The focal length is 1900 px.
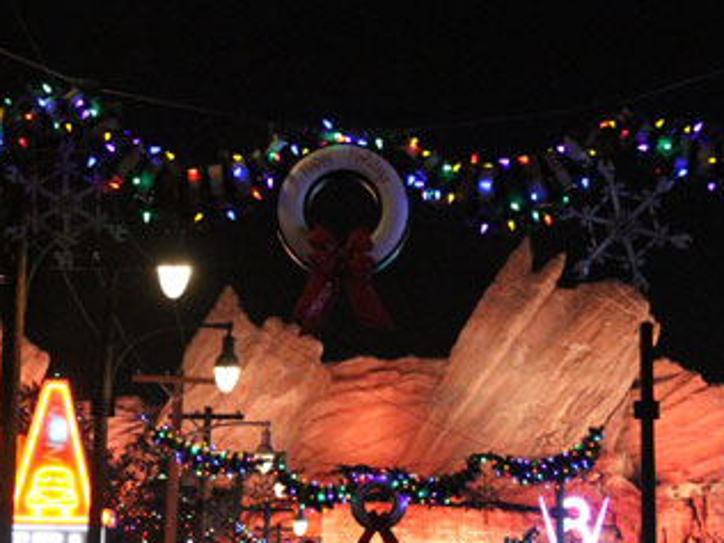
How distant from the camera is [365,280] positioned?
51.5 ft

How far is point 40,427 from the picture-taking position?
98.5 feet

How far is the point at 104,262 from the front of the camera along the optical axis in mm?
25645

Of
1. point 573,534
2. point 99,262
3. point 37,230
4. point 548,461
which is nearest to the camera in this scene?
point 37,230

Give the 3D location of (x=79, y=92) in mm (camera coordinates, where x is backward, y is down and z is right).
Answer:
(-15916, -1493, -2364)

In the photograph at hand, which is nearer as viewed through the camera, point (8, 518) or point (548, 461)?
point (8, 518)

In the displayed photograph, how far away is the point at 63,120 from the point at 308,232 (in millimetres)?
2231

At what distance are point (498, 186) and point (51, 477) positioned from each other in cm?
1639

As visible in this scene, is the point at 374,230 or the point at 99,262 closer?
the point at 374,230

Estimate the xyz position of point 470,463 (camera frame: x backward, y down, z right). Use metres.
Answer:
(-29.20, 2.96, 1.67)

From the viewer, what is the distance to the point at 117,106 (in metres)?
16.2

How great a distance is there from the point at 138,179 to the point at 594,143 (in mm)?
3828

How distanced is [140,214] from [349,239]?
1.93m

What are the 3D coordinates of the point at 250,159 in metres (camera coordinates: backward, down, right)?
(-16.11, -0.95, -0.94)

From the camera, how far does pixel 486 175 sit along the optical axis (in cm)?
1580

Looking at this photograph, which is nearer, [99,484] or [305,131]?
[305,131]

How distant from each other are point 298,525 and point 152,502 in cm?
1275

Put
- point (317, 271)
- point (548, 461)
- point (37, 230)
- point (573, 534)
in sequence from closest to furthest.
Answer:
point (317, 271), point (37, 230), point (548, 461), point (573, 534)

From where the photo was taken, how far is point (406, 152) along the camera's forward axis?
1618 cm

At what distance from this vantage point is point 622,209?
1639cm

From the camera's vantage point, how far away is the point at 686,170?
51.4ft

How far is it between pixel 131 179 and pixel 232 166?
85cm

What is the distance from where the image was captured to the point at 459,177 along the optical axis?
15.9 m
